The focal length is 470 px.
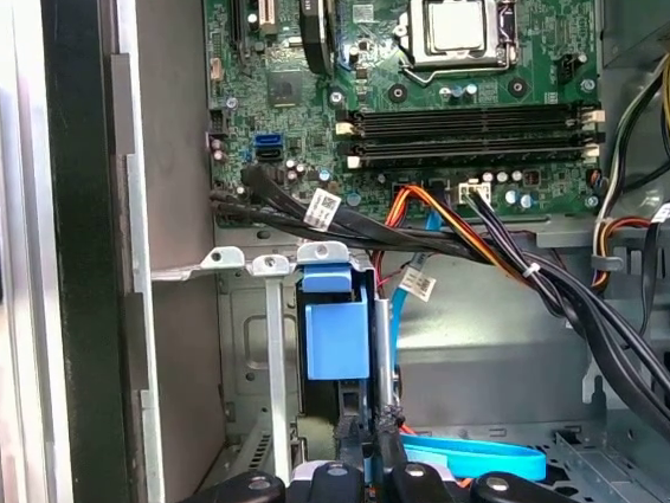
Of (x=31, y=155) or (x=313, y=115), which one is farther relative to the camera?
(x=31, y=155)

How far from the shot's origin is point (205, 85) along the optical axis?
0.974 feet

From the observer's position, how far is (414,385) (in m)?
0.316

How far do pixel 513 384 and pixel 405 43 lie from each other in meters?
0.234

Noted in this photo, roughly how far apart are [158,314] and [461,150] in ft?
0.641

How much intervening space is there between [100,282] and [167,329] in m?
0.081

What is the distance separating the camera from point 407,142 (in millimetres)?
289

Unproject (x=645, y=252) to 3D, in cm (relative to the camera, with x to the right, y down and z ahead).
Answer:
(15.6, 0.1, 23.2)

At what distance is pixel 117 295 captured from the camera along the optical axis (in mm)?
144

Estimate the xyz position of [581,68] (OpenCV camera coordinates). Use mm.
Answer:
(155, -115, 291)

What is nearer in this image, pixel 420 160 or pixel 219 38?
pixel 420 160

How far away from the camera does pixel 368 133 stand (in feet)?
0.942

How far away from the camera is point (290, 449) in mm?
166

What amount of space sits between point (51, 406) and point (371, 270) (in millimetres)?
286

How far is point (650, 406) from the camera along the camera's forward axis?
18.8 cm

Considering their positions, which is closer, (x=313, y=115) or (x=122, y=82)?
(x=122, y=82)

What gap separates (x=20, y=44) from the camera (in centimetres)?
32.0

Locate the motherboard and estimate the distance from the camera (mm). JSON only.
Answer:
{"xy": [432, 73], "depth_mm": 292}
